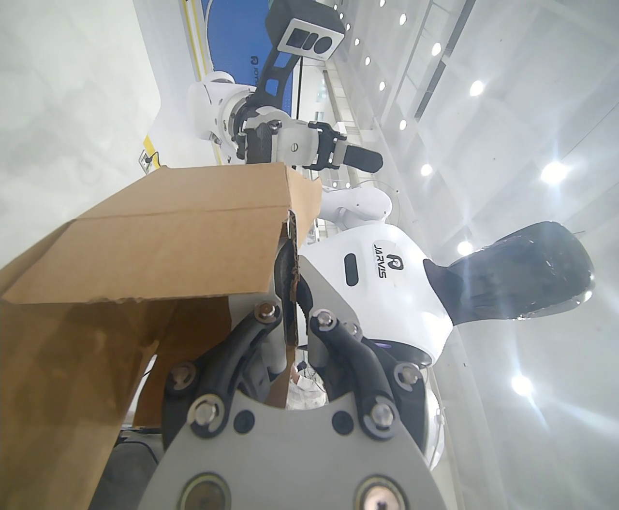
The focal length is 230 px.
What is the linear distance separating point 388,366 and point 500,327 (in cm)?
455.5

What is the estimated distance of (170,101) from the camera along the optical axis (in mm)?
1914

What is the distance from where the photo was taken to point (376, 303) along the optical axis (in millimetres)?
389

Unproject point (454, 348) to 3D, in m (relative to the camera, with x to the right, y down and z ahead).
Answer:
(2.855, 1.606, 4.045)

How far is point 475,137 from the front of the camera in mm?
3641

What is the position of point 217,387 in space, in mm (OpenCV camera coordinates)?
(-22, 36, 64)

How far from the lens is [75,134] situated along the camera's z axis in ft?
1.04

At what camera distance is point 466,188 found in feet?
12.70

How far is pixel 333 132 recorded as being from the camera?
23.1 centimetres

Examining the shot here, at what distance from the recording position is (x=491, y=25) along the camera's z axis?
3.08 metres

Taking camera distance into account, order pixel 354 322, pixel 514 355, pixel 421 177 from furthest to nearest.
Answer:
pixel 421 177 → pixel 514 355 → pixel 354 322

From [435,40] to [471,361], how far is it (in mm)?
5738

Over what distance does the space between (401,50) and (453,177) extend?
308.1 centimetres

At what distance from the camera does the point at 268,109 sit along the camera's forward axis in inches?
9.83

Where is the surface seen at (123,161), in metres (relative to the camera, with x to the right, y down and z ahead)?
(-0.342, -0.195, 0.442)

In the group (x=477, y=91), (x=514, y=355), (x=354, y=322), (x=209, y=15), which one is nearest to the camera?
(x=354, y=322)

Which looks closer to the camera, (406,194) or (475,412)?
(475,412)

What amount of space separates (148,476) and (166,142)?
83.64 inches

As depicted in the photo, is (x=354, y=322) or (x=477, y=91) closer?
(x=354, y=322)

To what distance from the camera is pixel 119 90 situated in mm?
410

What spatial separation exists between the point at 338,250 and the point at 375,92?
692.1cm

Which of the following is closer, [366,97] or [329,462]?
[329,462]

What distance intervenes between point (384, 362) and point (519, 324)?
14.384 ft
